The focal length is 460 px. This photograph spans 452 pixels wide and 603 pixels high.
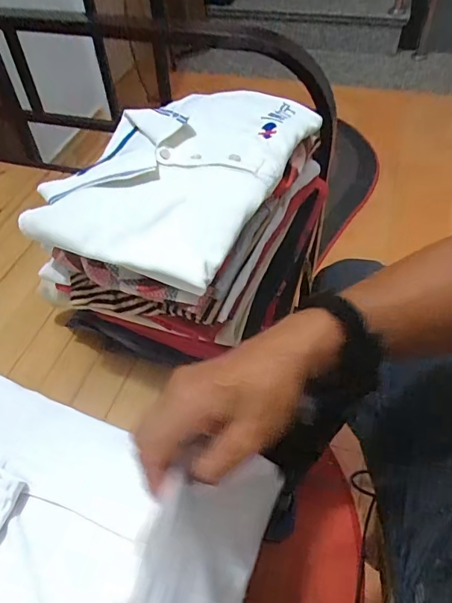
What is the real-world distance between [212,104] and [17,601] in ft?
1.835

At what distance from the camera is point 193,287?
397mm

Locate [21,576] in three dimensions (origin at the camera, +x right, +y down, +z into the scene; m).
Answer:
(-0.191, 0.257, 0.430)

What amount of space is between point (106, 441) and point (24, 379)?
0.677 feet

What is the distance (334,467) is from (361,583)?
0.180 metres

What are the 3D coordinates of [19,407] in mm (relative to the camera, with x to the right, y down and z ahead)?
(-242, 124, 538)

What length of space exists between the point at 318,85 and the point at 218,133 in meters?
0.205

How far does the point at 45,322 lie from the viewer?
639 millimetres

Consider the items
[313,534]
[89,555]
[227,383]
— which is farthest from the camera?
[313,534]

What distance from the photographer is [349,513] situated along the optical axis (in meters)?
0.822

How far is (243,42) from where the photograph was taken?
1.992 feet

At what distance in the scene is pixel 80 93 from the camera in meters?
1.493

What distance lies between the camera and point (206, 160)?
472mm

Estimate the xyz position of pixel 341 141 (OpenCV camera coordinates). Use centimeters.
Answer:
(31.5, -43.4, 124.8)

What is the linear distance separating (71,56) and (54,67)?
92mm

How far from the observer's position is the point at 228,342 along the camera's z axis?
1.555 ft

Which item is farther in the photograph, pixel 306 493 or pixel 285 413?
pixel 306 493

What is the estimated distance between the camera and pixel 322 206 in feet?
2.243

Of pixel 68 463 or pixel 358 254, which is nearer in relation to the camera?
pixel 68 463

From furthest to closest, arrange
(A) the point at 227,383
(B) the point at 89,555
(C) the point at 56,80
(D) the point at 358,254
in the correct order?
(D) the point at 358,254, (C) the point at 56,80, (B) the point at 89,555, (A) the point at 227,383

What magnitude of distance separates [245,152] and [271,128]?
4.6cm

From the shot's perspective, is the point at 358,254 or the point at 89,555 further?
the point at 358,254

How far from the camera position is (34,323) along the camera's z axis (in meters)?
0.642
